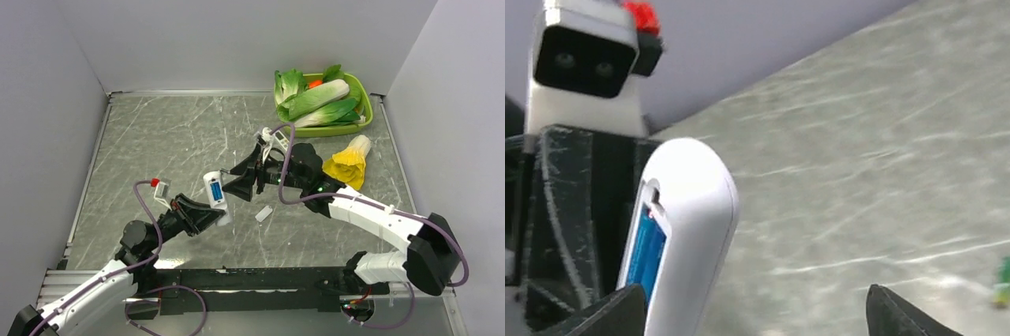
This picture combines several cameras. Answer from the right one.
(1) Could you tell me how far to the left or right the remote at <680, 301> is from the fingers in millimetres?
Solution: left by 25mm
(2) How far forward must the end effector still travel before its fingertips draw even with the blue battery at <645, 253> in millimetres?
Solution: ~20mm
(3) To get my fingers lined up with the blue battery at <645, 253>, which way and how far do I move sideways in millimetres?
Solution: left by 39mm
